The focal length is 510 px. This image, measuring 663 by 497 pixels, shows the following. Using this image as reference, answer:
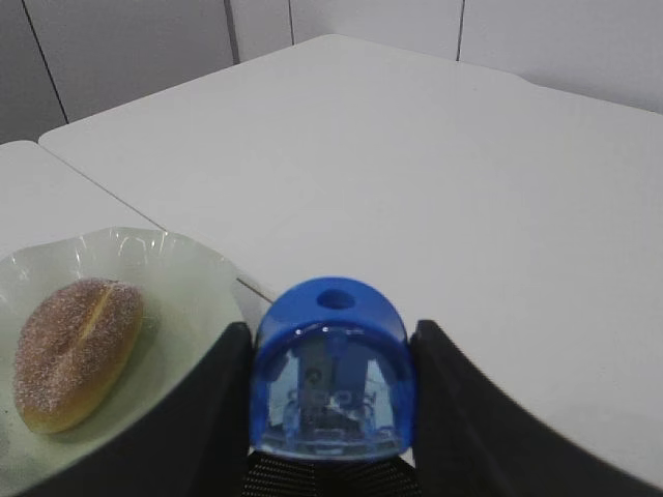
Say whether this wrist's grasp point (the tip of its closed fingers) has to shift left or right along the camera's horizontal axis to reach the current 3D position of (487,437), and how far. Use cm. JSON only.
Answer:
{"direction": "right", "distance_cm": 2.3}

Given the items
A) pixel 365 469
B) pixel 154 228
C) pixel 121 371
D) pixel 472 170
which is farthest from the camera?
pixel 472 170

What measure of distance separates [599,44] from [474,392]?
76.8 centimetres

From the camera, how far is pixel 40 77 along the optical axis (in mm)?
1095

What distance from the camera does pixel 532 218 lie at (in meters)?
0.497

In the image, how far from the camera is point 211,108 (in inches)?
29.92

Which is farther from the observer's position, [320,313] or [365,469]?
[365,469]

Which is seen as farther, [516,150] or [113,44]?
[113,44]

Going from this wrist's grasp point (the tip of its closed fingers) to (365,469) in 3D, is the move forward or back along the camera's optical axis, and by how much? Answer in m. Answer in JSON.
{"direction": "forward", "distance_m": 0.091}

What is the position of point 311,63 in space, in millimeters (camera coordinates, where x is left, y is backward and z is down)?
(40, -899, -292)

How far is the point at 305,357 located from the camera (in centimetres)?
10.4

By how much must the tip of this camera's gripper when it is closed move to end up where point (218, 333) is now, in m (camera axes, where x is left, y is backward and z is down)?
(0.078, -0.225, 0.046)

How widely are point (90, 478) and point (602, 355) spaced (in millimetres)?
376

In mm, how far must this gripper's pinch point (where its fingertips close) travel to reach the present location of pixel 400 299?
302

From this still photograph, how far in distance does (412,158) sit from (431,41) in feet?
1.253

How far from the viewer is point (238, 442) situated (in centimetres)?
9.5

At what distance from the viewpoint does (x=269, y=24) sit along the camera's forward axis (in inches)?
45.41

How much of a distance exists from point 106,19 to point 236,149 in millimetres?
676

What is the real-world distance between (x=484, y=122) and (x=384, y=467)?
559 mm

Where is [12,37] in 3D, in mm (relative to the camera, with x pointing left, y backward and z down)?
(644, -1027, -384)

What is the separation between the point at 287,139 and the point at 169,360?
368 millimetres

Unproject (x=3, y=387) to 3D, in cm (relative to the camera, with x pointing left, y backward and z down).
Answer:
(22.4, -34.8, 10.8)

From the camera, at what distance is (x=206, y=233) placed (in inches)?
19.75

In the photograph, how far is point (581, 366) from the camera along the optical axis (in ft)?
1.167

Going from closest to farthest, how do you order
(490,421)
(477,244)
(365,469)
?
(490,421) → (365,469) → (477,244)

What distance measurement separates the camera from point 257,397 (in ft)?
0.349

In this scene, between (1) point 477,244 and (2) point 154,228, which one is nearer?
(1) point 477,244
